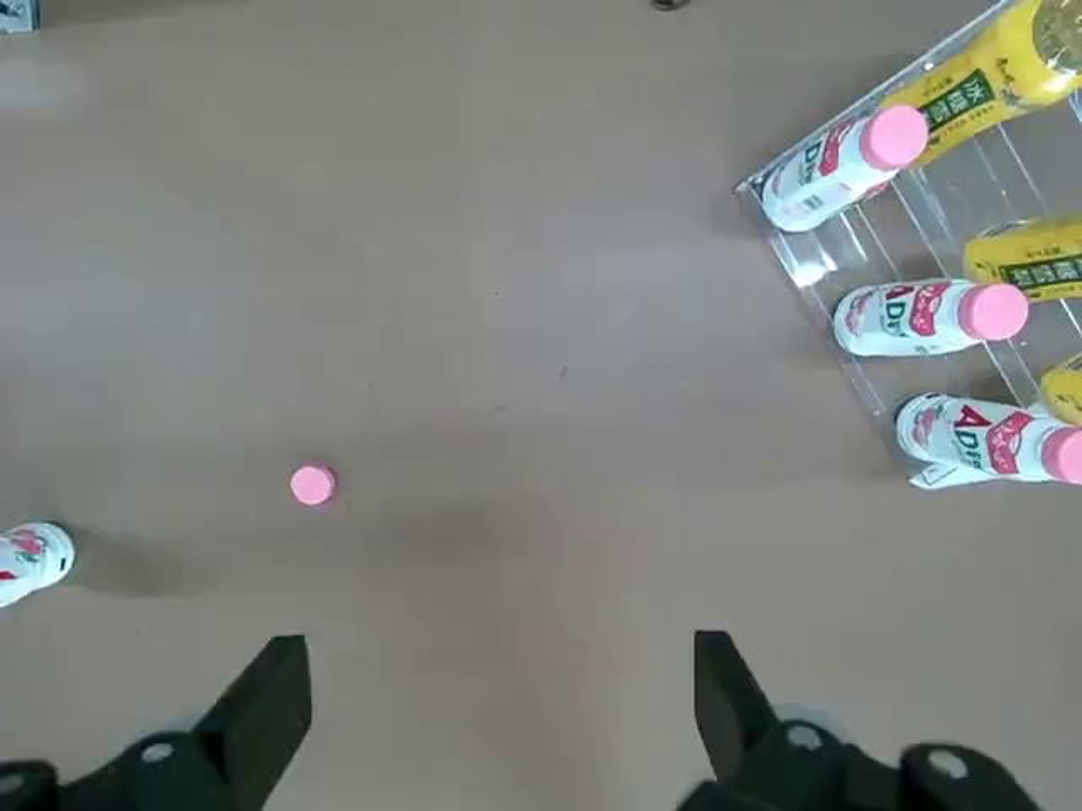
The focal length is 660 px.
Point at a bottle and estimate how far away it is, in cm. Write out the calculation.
Position in the image: (847, 161)
Opposite edges: (825, 134), (863, 195)
Size in pixels = sqrt((863 - 825)**2 + (195 - 134)**2) = 72 px
Real size ~ 5.5 cm
Depth = focal length * real size / size in pixels = 660 * 5.5 / 72 = 50.4 cm
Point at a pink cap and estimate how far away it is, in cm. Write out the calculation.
Position in the image: (896, 134)
Opposite edges: (861, 137), (927, 137)
Size in pixels = 927 - 861 = 66 px
Real size ~ 4.1 cm
Depth = focal length * real size / size in pixels = 660 * 4.1 / 66 = 41.0 cm
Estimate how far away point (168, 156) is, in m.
0.634
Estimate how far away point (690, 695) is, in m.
0.675
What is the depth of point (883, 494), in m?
0.653
